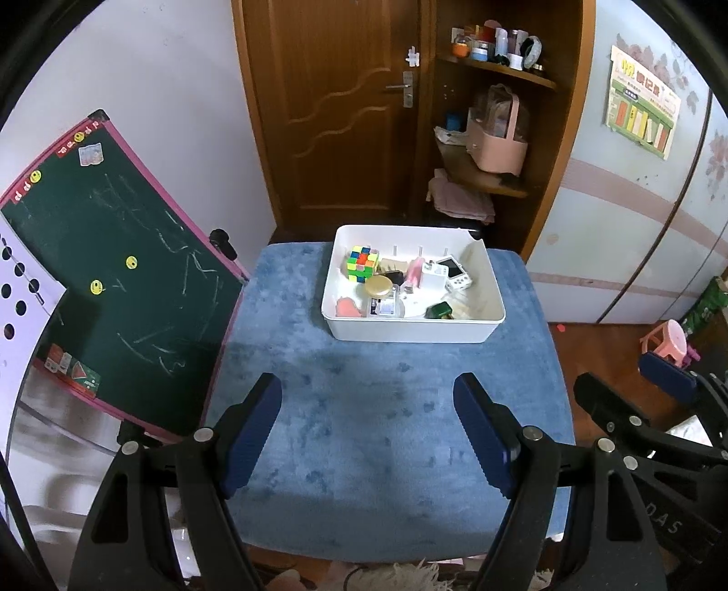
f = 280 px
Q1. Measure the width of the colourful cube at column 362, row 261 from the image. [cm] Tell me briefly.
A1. Close to 6.0cm.

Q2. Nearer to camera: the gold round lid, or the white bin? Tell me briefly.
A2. The gold round lid.

